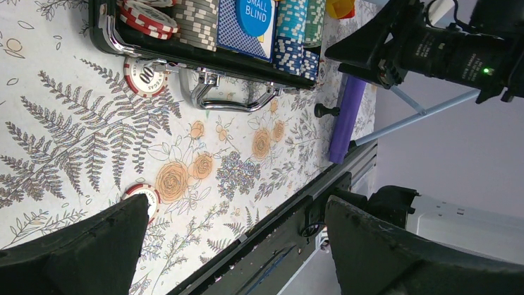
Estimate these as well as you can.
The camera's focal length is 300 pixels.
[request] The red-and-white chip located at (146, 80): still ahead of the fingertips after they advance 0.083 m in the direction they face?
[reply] Yes
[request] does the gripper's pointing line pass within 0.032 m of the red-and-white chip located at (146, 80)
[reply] No
